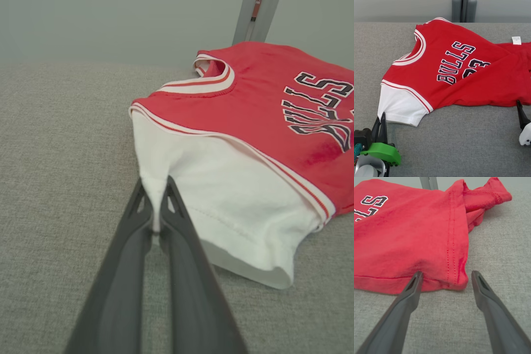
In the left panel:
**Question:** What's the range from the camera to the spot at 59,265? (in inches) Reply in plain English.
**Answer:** The spot at 59,265 appears at a camera distance of 5.3 in.

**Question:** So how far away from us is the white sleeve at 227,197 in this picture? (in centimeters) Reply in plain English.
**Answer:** In this image, the depth of the white sleeve at 227,197 is roughly 14.9 cm.

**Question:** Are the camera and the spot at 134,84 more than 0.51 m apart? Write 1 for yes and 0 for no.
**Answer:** 0

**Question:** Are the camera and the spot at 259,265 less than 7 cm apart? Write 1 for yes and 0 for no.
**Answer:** 0

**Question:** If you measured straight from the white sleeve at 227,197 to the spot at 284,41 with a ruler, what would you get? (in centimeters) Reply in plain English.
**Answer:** The vector from the white sleeve at 227,197 to the spot at 284,41 has a length of 62.9 cm.

